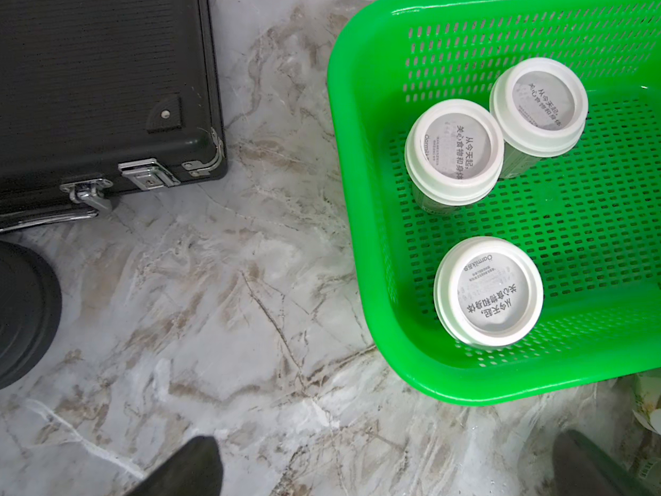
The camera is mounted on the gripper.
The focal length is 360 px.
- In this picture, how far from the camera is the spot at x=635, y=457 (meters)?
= 0.259
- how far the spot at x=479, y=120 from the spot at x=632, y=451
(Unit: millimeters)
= 281
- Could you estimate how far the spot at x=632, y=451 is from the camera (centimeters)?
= 26.0
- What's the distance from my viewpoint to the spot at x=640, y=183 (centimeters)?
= 29.6
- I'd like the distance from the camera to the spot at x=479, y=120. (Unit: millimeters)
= 238
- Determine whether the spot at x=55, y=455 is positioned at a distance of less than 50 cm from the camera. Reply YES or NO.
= YES
